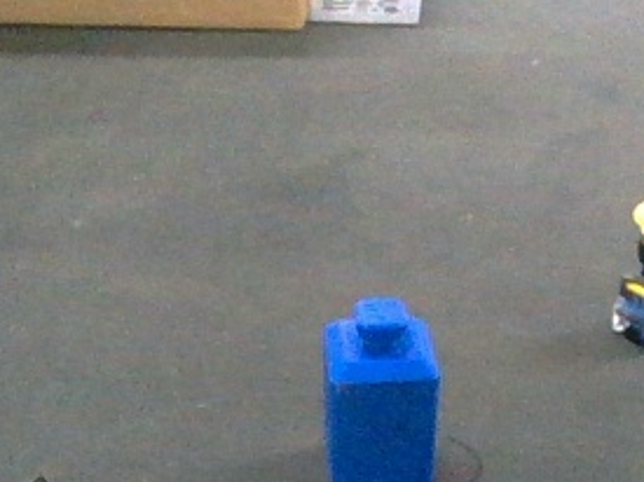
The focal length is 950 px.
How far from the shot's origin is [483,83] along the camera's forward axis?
100.6 cm

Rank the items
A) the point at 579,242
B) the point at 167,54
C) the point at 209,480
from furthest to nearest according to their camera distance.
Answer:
the point at 167,54
the point at 579,242
the point at 209,480

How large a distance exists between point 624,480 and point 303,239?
30.7 centimetres

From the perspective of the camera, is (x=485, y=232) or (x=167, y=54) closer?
(x=485, y=232)

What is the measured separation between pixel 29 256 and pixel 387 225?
251mm

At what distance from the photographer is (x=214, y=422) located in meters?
0.477

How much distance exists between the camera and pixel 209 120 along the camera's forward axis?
90.6 centimetres

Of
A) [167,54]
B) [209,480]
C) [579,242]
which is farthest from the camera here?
[167,54]

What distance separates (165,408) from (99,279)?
0.161 metres

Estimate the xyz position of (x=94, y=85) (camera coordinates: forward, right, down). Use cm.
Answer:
(100.2, -23.3, -15.9)

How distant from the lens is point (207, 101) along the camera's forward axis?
3.134ft

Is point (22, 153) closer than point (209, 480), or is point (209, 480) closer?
point (209, 480)

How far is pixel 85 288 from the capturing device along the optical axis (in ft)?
2.012

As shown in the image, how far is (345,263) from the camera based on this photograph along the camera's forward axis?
0.638 m

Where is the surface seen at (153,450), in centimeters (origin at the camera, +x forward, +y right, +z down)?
(45.8, -8.2, 10.3)

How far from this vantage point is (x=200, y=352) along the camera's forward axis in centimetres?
53.9

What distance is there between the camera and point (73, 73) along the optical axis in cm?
103.5

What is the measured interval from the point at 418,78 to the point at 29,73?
412 mm

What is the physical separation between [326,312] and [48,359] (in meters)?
0.163

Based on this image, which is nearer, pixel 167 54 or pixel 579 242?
pixel 579 242

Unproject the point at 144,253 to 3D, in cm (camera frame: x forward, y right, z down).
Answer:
(65.5, -12.1, 1.0)

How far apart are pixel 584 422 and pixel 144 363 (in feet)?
0.786

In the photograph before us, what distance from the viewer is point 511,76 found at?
3.390 ft
